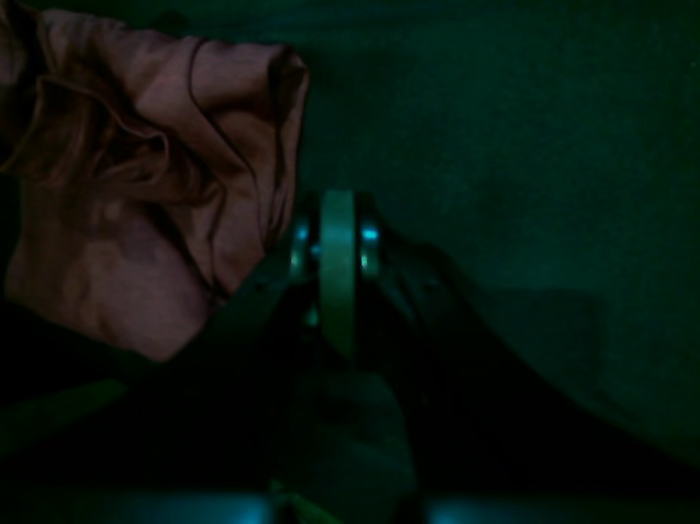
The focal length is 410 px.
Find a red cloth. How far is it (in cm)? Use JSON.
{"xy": [138, 121], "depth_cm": 20.6}
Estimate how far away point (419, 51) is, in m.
0.18
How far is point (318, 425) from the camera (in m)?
0.23
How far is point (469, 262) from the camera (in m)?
0.18
